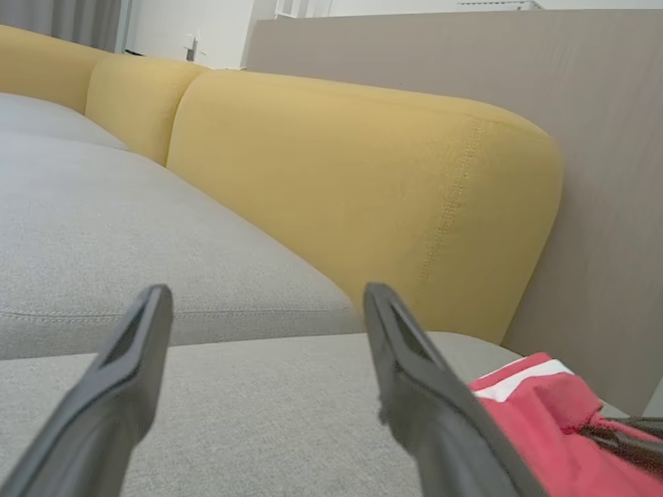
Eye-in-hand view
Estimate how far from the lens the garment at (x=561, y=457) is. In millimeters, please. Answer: 339 mm.
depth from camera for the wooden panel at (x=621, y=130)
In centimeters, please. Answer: 87.2 cm.
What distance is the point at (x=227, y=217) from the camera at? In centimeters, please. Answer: 98.2 cm.
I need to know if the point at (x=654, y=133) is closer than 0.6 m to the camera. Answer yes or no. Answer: No.
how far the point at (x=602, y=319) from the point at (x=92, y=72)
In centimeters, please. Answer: 244.0 cm.
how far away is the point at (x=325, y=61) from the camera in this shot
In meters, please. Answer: 1.488 m.
